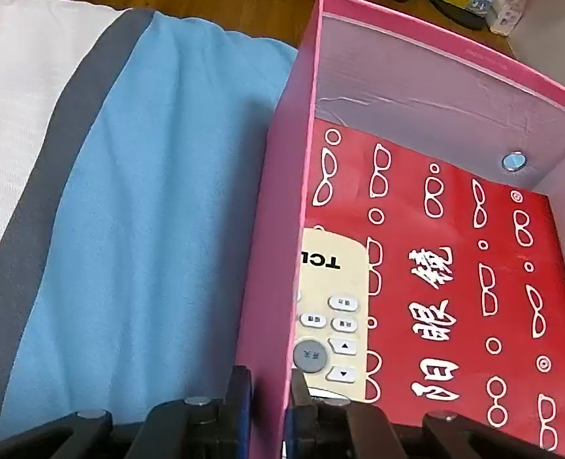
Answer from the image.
The picture puts the point at (316,311) at a depth of 23.4 cm.
The depth of the point at (436,114) is 30.1 cm.
The nearer to the camera, of the point at (445,168) and the point at (109,256), is the point at (109,256).
From the point at (316,311) to the point at (109,256) it is 10.9 cm.
From the lens, the point at (147,392) is about 21.1 cm away.
By my estimate, the point at (255,160) is 30.5 cm from the camera.
The point at (255,160) lies at a distance from the point at (20,136) of about 14.7 cm.
The point at (20,136) is at a depth of 26.0 cm.
